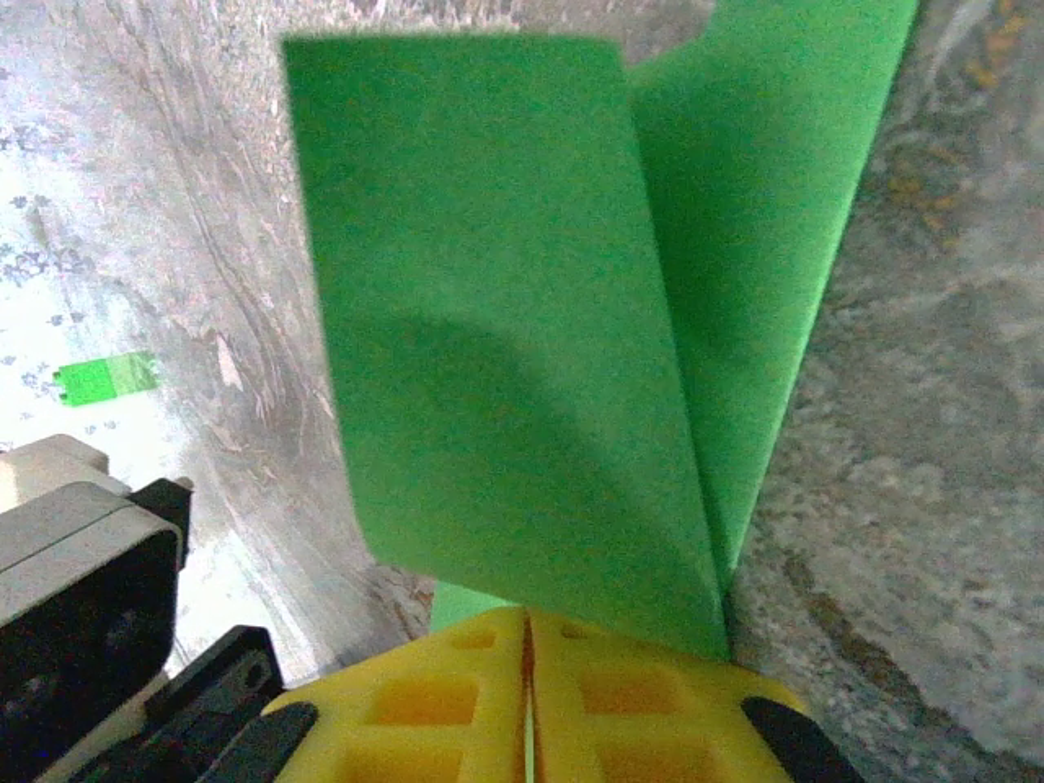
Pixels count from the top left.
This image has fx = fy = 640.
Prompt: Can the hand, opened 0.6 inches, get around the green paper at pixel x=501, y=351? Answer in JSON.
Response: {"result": false}

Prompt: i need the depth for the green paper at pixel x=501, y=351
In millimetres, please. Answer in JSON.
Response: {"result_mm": 60}

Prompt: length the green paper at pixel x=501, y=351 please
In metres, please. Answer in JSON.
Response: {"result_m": 0.057}

